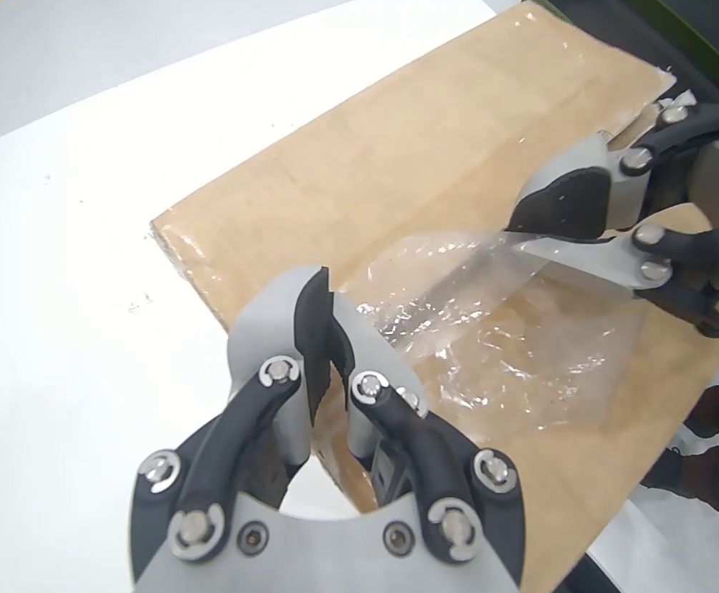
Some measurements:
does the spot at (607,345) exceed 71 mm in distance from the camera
Yes
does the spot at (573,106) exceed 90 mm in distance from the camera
Yes
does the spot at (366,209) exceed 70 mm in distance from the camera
Yes
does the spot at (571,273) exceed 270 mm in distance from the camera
No
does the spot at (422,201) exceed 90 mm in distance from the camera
Yes
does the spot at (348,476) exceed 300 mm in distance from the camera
No
